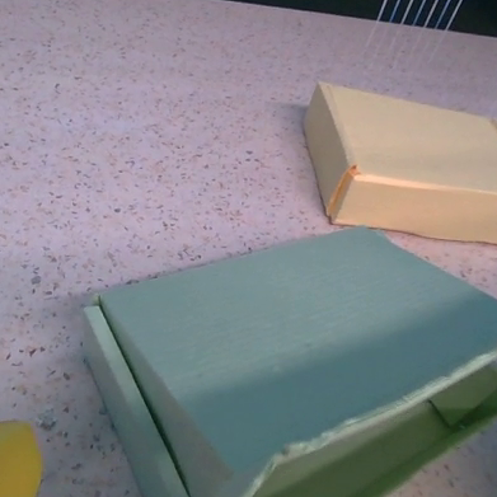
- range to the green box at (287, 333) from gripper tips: 8.8 cm.
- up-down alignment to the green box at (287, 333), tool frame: 3.0 cm down.
